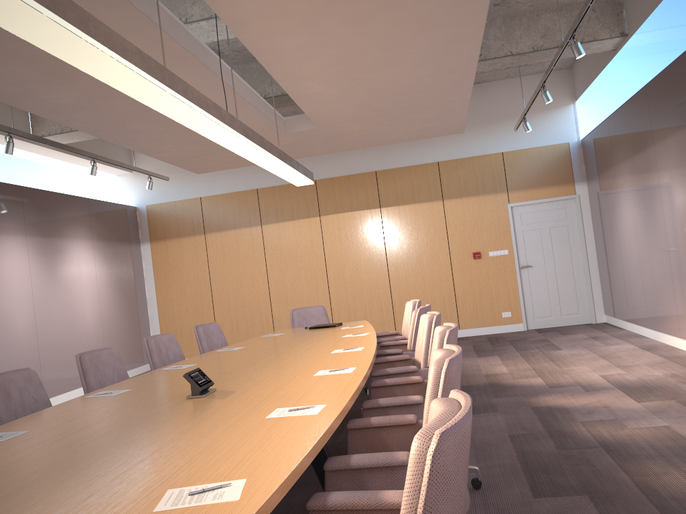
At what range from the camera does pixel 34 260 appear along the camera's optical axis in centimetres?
813

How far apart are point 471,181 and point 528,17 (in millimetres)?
3255

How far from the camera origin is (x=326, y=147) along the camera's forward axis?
8.27 m

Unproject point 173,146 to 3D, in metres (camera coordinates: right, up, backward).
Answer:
(-2.04, 1.33, -7.15)

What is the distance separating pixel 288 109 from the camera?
33.7 feet

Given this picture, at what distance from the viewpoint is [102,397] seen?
143 inches

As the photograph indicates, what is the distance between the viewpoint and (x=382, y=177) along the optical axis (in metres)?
10.4

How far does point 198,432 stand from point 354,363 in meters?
1.48

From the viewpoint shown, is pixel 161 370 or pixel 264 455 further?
pixel 161 370

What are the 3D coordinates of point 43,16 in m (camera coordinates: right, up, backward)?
(-1.10, 0.89, -2.19)

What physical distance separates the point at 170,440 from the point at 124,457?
205mm

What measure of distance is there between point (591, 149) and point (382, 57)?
557cm

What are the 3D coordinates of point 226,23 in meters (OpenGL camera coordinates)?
(-0.78, 1.58, -4.00)

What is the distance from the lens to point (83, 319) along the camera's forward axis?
905cm

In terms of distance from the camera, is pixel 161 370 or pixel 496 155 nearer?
pixel 161 370

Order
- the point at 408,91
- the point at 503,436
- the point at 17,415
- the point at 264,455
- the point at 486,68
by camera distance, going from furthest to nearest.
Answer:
the point at 486,68
the point at 408,91
the point at 503,436
the point at 17,415
the point at 264,455

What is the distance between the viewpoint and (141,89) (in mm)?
3079

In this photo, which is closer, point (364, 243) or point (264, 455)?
point (264, 455)

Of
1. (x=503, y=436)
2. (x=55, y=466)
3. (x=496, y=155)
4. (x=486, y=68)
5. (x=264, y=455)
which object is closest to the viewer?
(x=264, y=455)

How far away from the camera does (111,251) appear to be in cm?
1007

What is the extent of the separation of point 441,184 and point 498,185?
0.95m

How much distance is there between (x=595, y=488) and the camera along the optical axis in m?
3.22

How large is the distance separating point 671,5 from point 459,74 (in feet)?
7.34
